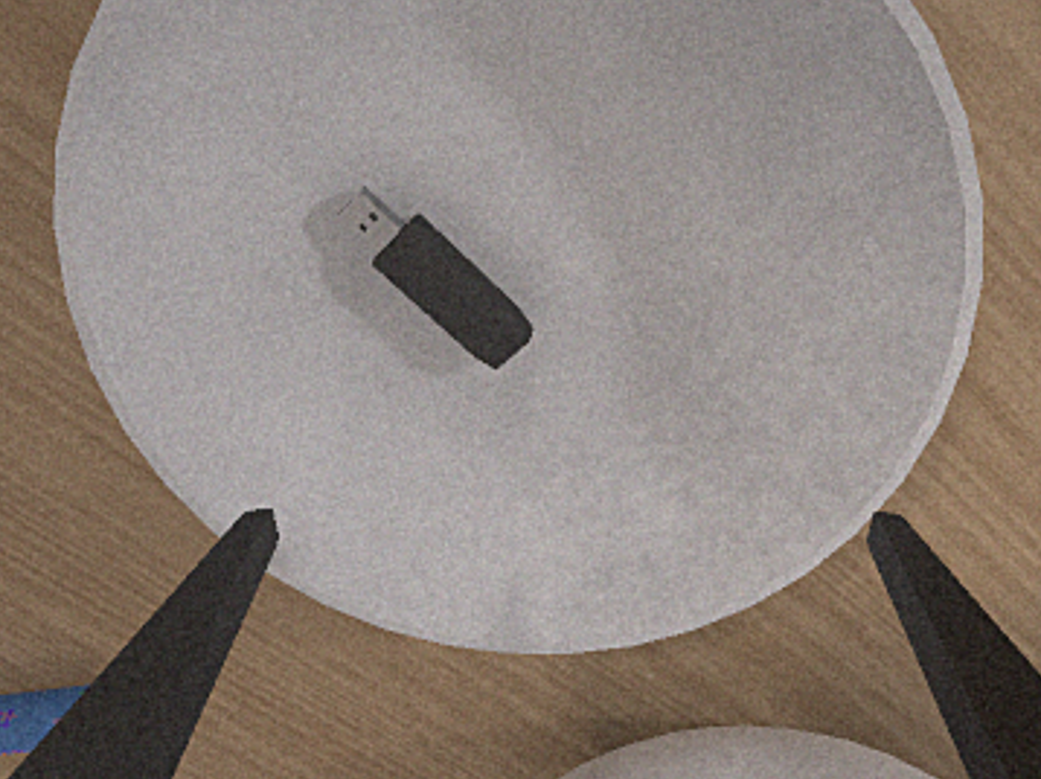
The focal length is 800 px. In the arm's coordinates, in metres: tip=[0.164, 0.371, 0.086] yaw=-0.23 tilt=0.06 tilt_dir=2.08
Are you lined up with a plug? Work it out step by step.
Plug: pixel (440, 280)
Where the gripper would land: (589, 284)
Offset right in the picture ≈ -0.033 m
Offset up in the picture ≈ 0.004 m
Picture right, in the arm's axes = (cos(yaw), sin(yaw)) = (cos(-0.23), sin(-0.23)) = (0.974, -0.228)
Picture up, in the arm's axes = (-sin(yaw), cos(yaw)) = (0.228, 0.974)
Move = offset right × picture right + offset up × picture up = -0.033 × (0.974, -0.228) + 0.004 × (0.228, 0.974) = (-0.031, 0.011) m
Target = tip + move = (0.164, 0.371) + (-0.031, 0.011) = (0.133, 0.382) m
Distance to move = √((-0.031)² + 0.011²) = 0.033 m
Lined up (within 0.02 m)? 0.033 ≥ 0.02, so no
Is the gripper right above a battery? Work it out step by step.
Battery: pixel (4, 722)
Where the gripper would land: (589, 284)
Offset right in the picture ≈ -0.182 m
Offset up in the picture ≈ -0.148 m
Picture right, in the arm's axes = (cos(yaw), sin(yaw)) = (cos(-0.23), sin(-0.23)) = (0.974, -0.228)
Picture up, in the arm's axes = (-sin(yaw), cos(yaw)) = (0.228, 0.974)
Move = offset right × picture right + offset up × picture up = -0.182 × (0.974, -0.228) + (-0.148) × (0.228, 0.974) = (-0.211, -0.103) m
Target = tip + move = (0.164, 0.371) + (-0.211, -0.103) = (-0.047, 0.268) m
Distance to move = √((-0.211)² + (-0.103)²) = 0.235 m
Lined up (within 0.02 m)? 0.235 ≥ 0.02, so no
